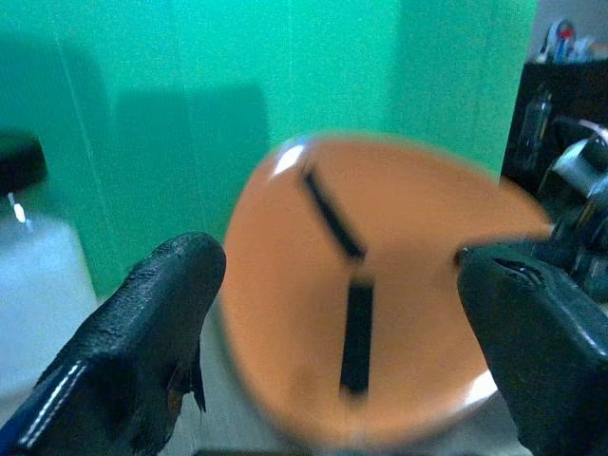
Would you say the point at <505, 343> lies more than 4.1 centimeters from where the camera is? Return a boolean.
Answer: true
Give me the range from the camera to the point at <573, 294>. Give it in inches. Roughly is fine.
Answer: 3 inches
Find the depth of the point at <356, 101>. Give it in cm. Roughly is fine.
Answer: 40 centimeters
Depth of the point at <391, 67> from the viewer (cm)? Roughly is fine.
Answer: 40 centimeters
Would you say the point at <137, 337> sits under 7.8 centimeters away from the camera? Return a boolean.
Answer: true
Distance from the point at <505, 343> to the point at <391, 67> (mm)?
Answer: 380 millimeters
